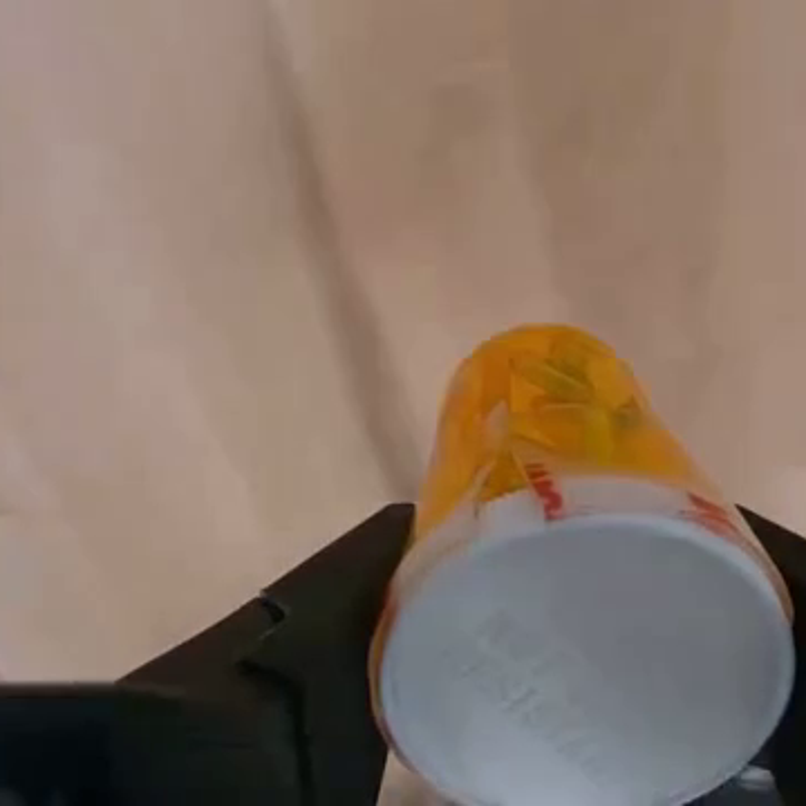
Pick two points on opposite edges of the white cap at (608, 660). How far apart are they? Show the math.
True size ≈ 4.1 cm
Edges: (383, 660), (793, 660)
Size in the image = 793 − 383 = 410 px
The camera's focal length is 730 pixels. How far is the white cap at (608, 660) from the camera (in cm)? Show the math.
Depth = focal length × true size ÷ size in the image = 730 × 4.1 ÷ 410 = 7.3 cm
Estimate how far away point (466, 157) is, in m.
0.161
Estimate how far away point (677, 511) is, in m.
0.068
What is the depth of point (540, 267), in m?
0.175
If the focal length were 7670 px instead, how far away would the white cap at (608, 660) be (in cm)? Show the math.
Depth = focal length × true size ÷ size in the image = 7670 × 4.1 ÷ 410 = 76.7 cm
